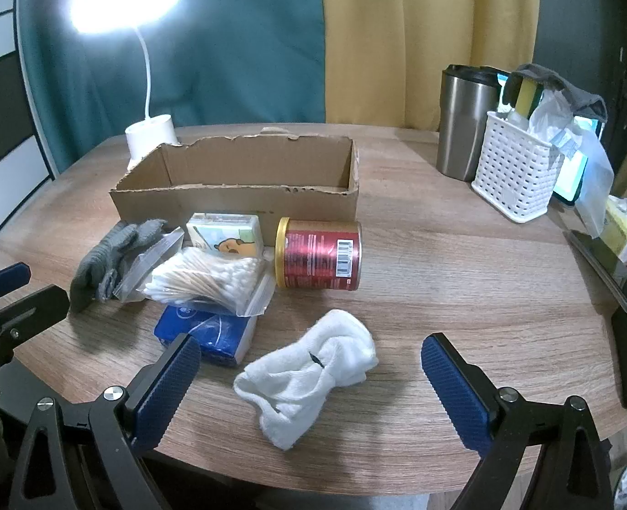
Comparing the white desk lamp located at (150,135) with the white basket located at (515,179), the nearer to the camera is the white basket.
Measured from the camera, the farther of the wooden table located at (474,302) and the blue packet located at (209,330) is the wooden table.
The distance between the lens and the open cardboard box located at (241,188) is 21.9 centimeters.
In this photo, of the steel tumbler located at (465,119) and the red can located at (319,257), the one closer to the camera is the red can.
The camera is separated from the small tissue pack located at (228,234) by 22.5 centimeters.
